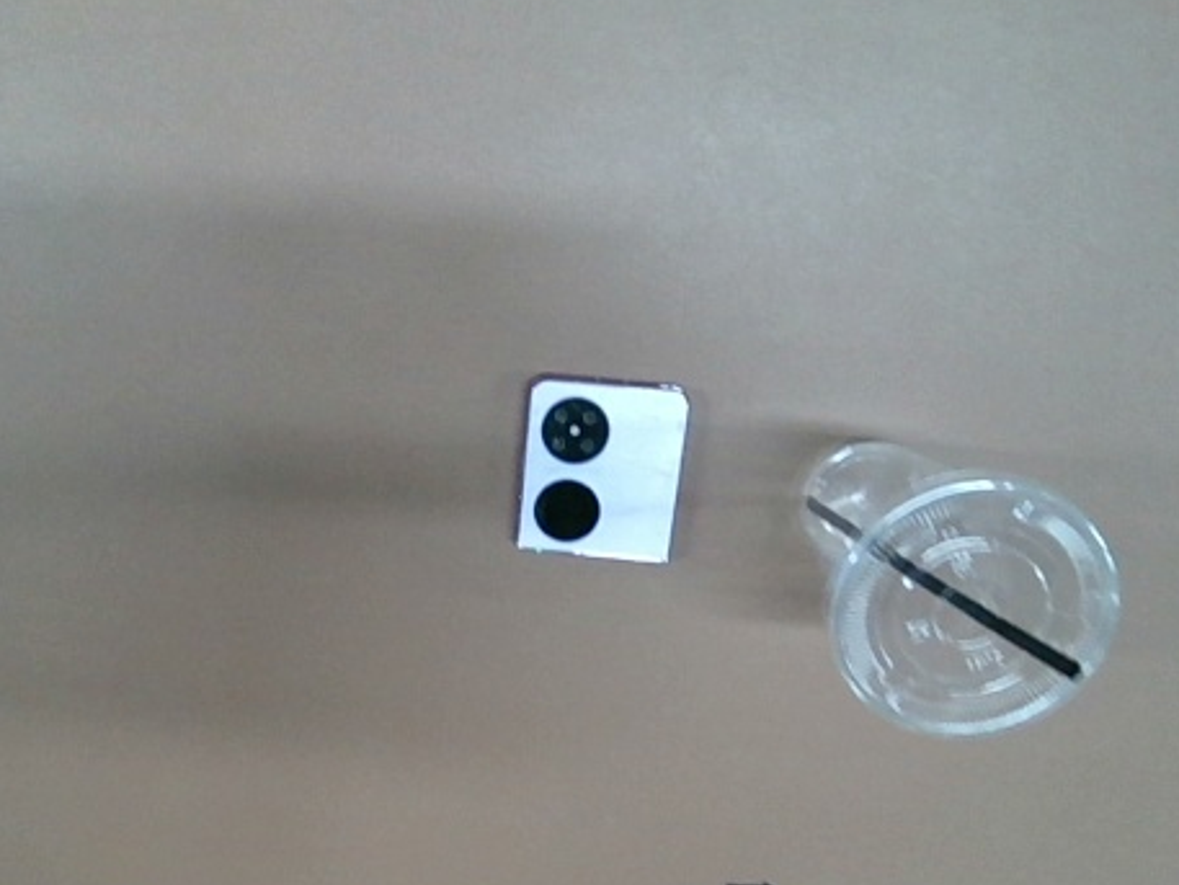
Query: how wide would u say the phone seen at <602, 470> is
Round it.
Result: Looks like 3 inches.
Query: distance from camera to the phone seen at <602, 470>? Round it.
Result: Estimated at 19 inches.
